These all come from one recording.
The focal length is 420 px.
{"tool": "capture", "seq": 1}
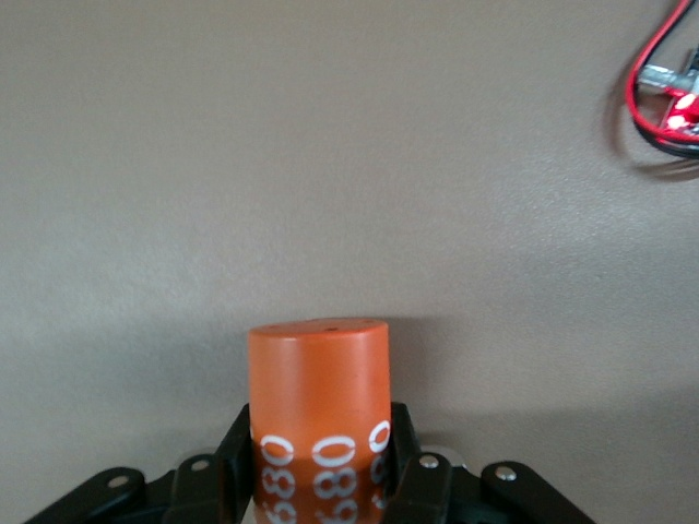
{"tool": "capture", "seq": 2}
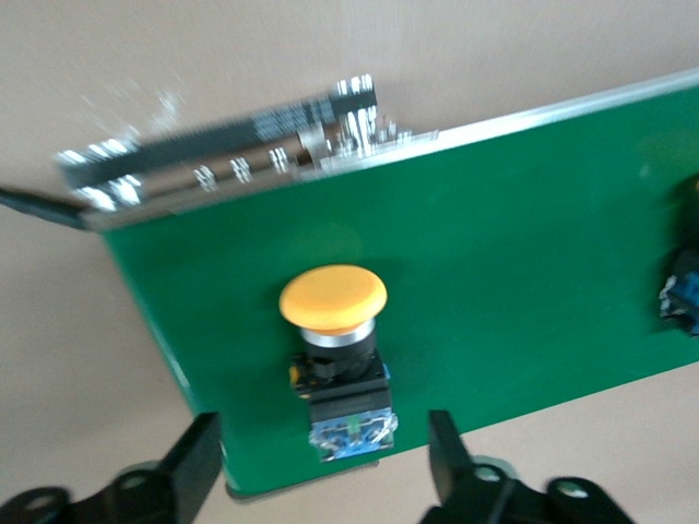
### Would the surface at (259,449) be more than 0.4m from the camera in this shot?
no

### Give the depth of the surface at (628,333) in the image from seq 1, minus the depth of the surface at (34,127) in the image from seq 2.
-0.05m

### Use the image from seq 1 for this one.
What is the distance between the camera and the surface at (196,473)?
0.11m

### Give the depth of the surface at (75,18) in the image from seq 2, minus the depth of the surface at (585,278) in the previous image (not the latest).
0.03m

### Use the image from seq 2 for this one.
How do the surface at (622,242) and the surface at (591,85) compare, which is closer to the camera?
the surface at (622,242)

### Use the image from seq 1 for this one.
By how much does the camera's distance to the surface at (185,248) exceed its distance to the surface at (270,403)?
0.05m

